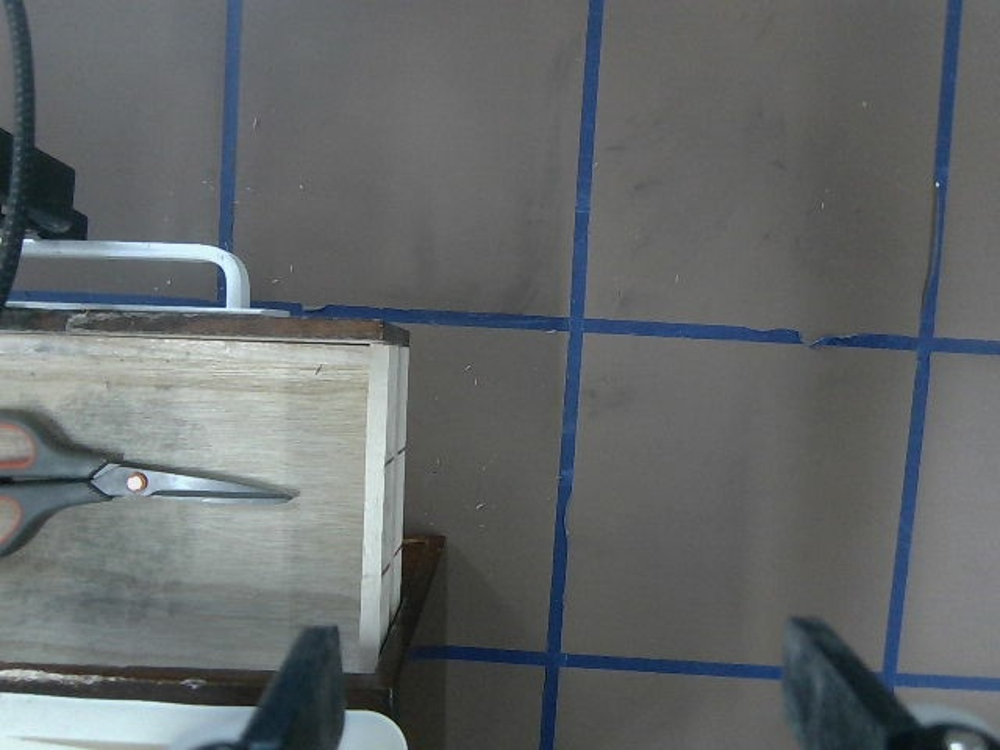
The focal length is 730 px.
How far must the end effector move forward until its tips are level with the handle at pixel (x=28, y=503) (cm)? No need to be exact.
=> approx. 18 cm
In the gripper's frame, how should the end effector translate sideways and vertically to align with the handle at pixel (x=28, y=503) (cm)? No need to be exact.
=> 24 cm left, 2 cm down
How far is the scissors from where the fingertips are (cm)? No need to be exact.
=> approx. 30 cm
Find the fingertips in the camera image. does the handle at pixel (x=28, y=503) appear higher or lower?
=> higher
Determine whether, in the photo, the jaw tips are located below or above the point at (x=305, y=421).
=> below
